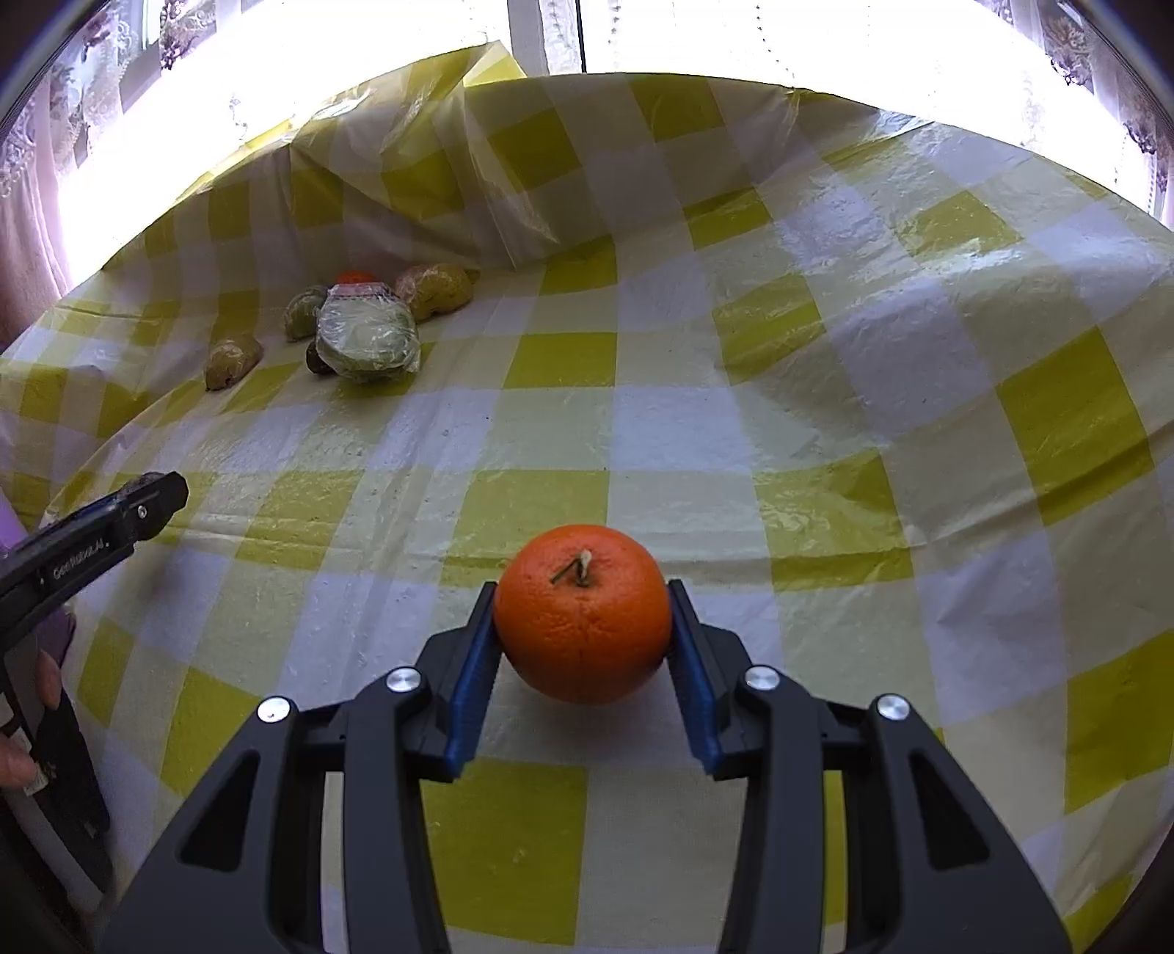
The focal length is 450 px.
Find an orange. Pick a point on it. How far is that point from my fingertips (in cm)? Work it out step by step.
Where the fingertips would meet: pixel (588, 609), depth ≈ 12.9 cm
Orange: pixel (580, 604), depth ≈ 9.2 cm
Forward = object depth - fingertip depth = 9.2 - 12.9 = -3.7 cm
Right of the fingertips ≈ -0.2 cm
Down from the fingertips ≈ -1.2 cm
Total distance = √(forward² + right² + down²) = √((-3.7)² + (-0.2)² + (-1.2)²) = 3.9 cm
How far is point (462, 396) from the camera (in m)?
0.23
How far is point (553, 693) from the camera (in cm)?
9.8
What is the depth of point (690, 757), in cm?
10.7
